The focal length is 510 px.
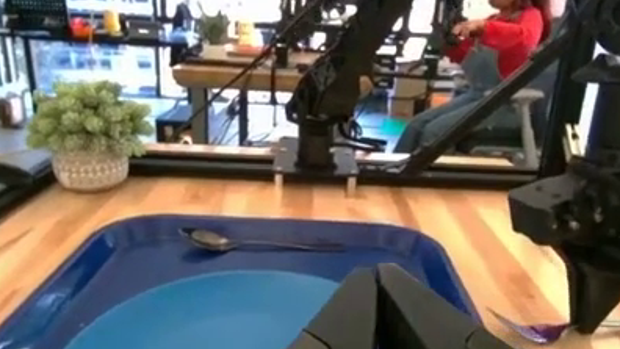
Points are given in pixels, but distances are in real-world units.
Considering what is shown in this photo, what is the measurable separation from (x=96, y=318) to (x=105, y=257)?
0.118 metres

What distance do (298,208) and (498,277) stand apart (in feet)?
0.850

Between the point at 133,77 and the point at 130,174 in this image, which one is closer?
the point at 130,174

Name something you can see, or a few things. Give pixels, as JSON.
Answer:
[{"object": "person", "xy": [509, 22]}]

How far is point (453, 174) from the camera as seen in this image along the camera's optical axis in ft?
2.519

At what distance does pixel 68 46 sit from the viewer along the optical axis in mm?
3589

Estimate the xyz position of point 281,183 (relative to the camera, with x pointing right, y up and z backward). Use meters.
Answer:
(-0.041, -0.014, -0.734)

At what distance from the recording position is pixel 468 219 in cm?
64.4

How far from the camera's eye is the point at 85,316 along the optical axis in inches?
15.88

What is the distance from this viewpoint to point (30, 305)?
379 millimetres

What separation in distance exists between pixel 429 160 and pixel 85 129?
0.471 metres

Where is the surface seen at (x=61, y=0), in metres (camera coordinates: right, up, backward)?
(-1.664, 1.164, -3.493)

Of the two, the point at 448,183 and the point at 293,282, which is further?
the point at 448,183

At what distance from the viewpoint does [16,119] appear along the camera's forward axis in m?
3.491

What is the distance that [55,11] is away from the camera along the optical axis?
351.1 centimetres

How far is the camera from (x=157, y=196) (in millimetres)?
666

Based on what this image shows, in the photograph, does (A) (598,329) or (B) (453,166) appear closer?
(A) (598,329)

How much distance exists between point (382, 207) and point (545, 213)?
1.029ft
